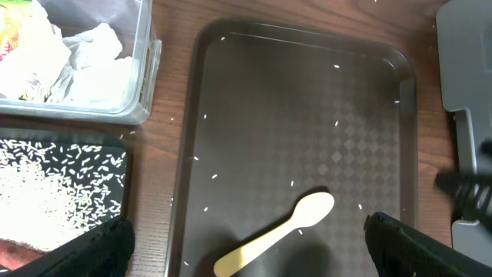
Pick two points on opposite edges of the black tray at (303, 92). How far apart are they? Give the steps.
Physical size ≈ 30.4 cm
Edge pixels: (181, 145), (416, 174)
Size in the image = √((416 − 181)² + (174 − 145)²) = 237 px
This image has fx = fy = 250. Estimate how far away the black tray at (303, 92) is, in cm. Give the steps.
Depth = focal length × physical size ÷ size in the image = 250 × 30.4 ÷ 237 = 32.1 cm
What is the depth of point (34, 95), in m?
0.234
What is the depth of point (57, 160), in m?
0.272
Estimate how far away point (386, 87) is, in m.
0.346
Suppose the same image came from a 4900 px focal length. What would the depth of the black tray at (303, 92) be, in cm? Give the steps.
Depth = focal length × physical size ÷ size in the image = 4900 × 30.4 ÷ 237 = 628.5 cm
